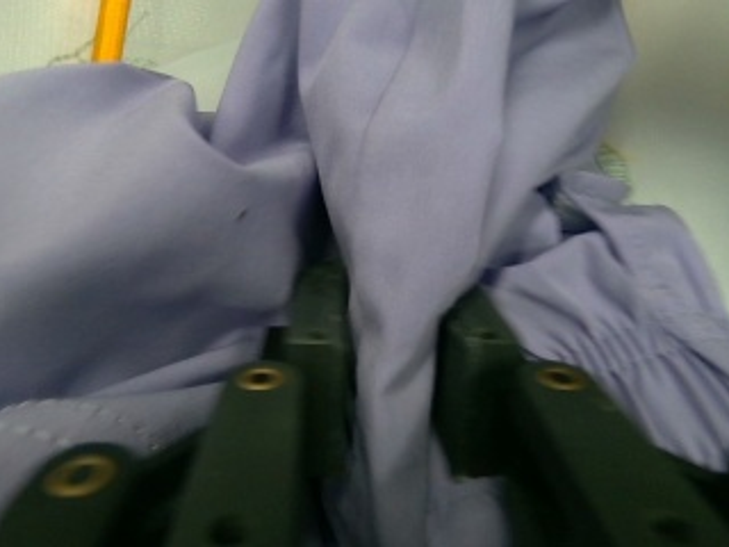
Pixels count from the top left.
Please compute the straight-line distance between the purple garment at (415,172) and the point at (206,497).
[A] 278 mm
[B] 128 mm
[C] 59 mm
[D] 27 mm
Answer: C
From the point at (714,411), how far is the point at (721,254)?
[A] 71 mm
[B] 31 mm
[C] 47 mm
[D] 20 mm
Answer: A
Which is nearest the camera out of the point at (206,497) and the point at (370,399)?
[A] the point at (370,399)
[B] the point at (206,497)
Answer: B
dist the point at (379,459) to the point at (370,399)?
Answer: 9 mm
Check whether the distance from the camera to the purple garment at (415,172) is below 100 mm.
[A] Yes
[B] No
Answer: A
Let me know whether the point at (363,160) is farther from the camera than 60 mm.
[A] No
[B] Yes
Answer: B
